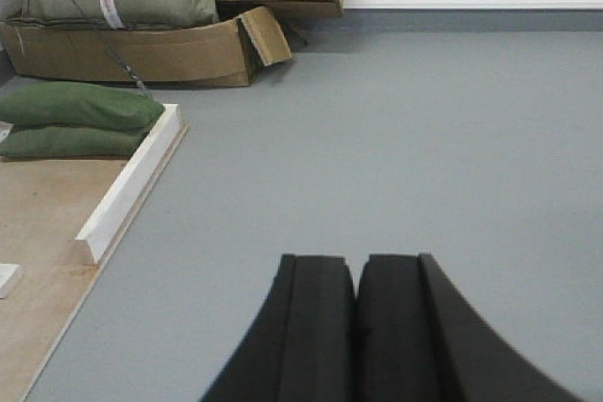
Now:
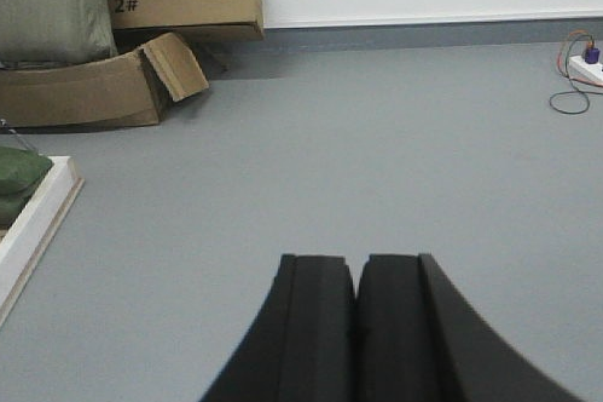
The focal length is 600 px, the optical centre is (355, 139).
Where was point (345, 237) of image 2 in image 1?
[411, 185]
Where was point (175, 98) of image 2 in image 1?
[265, 63]
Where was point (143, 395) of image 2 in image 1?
[241, 288]
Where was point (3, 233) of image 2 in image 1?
[124, 162]
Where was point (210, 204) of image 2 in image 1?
[294, 151]
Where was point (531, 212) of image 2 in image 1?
[582, 175]
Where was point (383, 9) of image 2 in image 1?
out of view
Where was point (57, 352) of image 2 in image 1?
[171, 253]
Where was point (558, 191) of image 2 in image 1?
out of view
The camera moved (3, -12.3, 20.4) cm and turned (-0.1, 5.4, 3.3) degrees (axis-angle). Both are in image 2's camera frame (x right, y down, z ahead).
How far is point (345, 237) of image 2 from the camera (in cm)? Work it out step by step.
In image 1: (411, 185)
Lens distortion: small
Without the rotation = (411, 185) rotated by (0.1, -5.4, -3.3) degrees = (357, 182)
Disparity in y = 182 - 237 = -55 px
Pixels from centre = 182 - 139 = 43 px
Depth = (focal length × move down - pixels from centre × move ahead) / disparity = (600 × (-12.3) - 43 × 20.4) / (-55) = (-7380 - 877.2) / (-55) = -8257.2 / (-55) = 150.1 cm
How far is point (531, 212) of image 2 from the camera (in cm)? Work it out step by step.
In image 1: (582, 175)
Lens distortion: small
Without the rotation = (582, 175) rotated by (0.1, -5.4, -3.3) degrees = (521, 162)
Disparity in y = 162 - 212 = -50 px
Pixels from centre = 162 - 139 = 23 px
Depth = (focal length × move down - pixels from centre × move ahead) / disparity = (600 × (-12.3) - 23 × 20.4) / (-50) = (-7380 - 469.2) / (-50) = -7849.2 / (-50) = 157.0 cm
